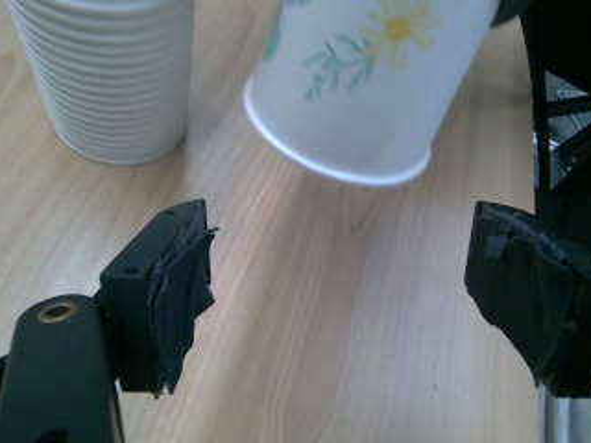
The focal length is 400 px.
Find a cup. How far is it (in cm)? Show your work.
Pixel: (355, 80)
Edge pixels: (273, 27), (449, 104)
Size in the image = √((449 − 273)² + (104 − 27)²) = 192 px
Real size ≈ 5.5 cm
Distance = focal length × real size ÷ size in the image = 400 × 5.5 ÷ 192 = 11.5 cm
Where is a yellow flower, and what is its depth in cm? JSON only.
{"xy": [407, 19], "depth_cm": 9.5}
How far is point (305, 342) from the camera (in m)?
0.20
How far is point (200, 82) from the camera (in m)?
0.26
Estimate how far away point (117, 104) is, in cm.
17.8
